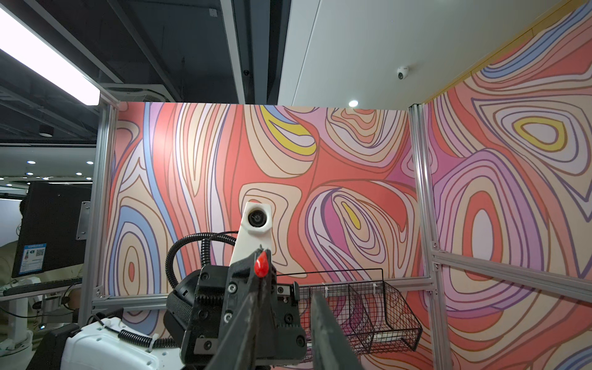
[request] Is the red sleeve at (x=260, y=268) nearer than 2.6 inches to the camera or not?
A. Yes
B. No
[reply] B
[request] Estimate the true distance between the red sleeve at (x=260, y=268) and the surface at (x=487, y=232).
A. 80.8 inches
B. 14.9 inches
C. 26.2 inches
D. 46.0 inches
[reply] C
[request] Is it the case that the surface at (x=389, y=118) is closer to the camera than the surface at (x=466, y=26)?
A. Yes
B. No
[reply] A
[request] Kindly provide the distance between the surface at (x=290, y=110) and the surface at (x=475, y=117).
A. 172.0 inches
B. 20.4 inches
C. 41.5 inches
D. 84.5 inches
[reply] B
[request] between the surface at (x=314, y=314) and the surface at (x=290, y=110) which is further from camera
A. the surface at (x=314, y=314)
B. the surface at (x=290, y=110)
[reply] B
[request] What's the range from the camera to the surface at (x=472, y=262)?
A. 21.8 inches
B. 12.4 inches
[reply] A
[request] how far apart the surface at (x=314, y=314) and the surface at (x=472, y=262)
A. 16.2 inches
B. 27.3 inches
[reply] B
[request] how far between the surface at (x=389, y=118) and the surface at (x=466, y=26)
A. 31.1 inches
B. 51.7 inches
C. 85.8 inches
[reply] B
